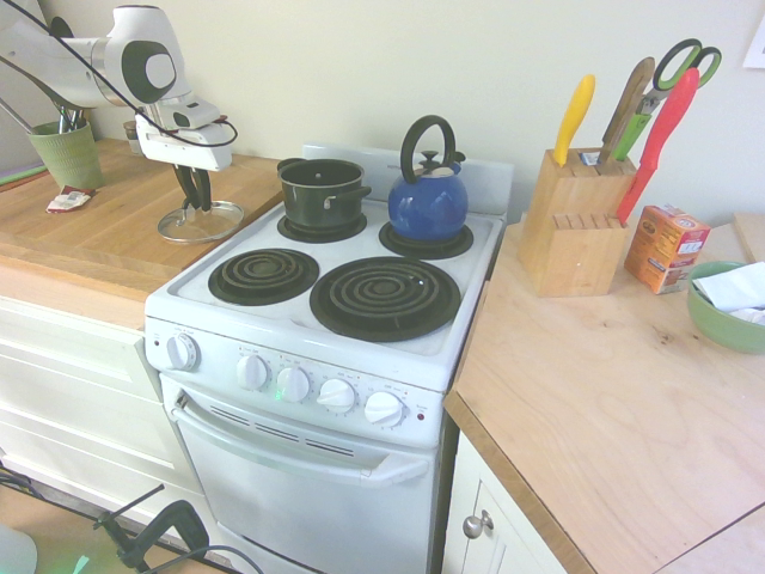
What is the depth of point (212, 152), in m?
0.799
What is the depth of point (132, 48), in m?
0.658
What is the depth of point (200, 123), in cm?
77.5
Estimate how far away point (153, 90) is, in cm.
69.2
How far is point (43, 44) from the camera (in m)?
0.649
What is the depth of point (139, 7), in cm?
69.9
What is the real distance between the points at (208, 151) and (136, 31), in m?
0.192
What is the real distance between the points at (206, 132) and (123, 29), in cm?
17.5
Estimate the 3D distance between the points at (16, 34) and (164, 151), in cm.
28.1
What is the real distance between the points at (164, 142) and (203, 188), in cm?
10.1
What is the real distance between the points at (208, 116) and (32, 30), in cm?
24.4
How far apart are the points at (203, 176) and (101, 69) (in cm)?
24.4
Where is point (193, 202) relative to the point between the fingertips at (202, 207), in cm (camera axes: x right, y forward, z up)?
-1.6, -0.6, 0.8
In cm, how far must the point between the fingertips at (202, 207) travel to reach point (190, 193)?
3.4
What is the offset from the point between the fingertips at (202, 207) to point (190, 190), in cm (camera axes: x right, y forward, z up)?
-1.6, -1.8, 2.9
